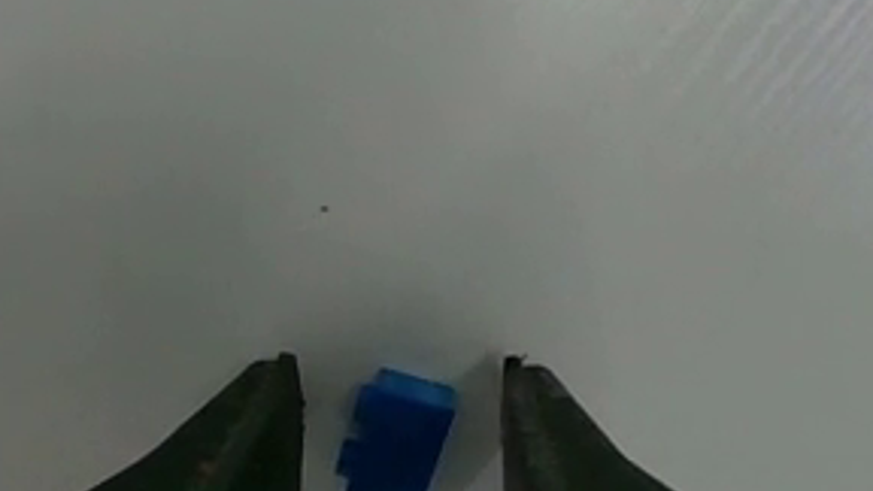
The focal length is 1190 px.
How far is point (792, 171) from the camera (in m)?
0.146
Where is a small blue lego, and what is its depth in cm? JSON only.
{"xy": [401, 440], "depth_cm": 14.7}
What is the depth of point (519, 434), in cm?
12.4
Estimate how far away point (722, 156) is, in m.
0.145
